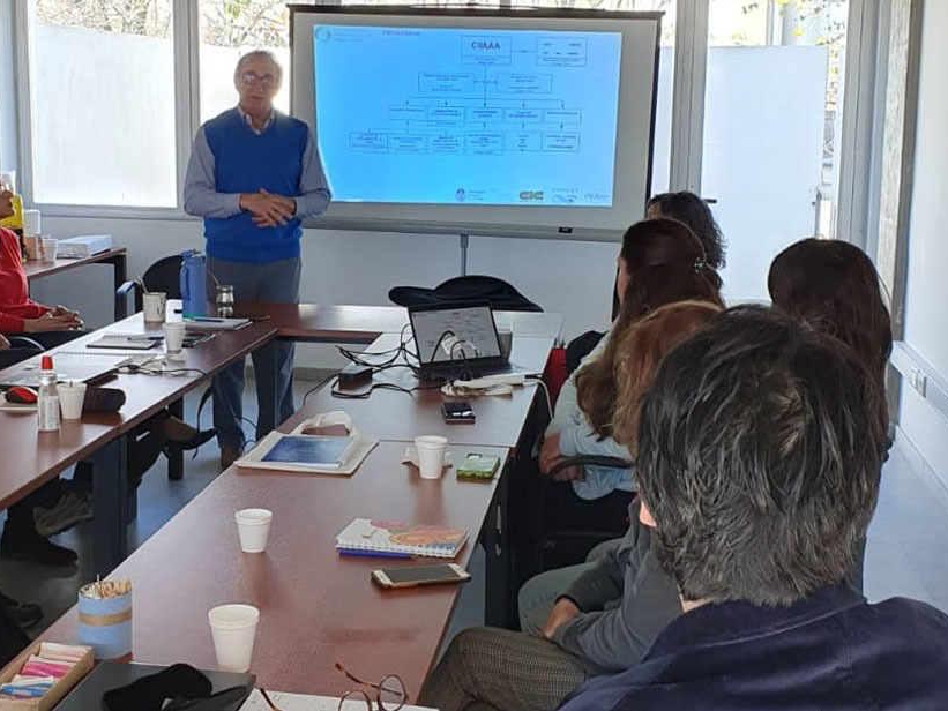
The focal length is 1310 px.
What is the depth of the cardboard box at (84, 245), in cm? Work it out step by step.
Endpoints: (55, 250), (113, 243)
Actual size: about 30.5 cm
Apparent size = sqrt((113 - 55)^2 + (250 - 243)^2) = 58 px
Depth = focal length * actual size / apparent size = 1310 * 30.5 / 58 = 688.9 cm
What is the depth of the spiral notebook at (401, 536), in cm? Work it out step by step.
Endpoints: (337, 536), (466, 544)
Actual size: about 23.2 cm
Apparent size = sqrt((466 - 337)^2 + (544 - 536)^2) = 129 px
Depth = focal length * actual size / apparent size = 1310 * 23.2 / 129 = 235.6 cm
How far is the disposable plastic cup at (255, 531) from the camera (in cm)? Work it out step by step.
Endpoints: (253, 508), (253, 553)
Actual size: about 8.0 cm
Apparent size = 553 - 508 = 45 px
Depth = focal length * actual size / apparent size = 1310 * 8.0 / 45 = 232.9 cm
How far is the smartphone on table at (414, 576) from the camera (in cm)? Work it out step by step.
Endpoints: (371, 580), (466, 570)
Actual size: about 15.9 cm
Apparent size = sqrt((466 - 371)^2 + (580 - 570)^2) = 96 px
Depth = focal length * actual size / apparent size = 1310 * 15.9 / 96 = 217.0 cm
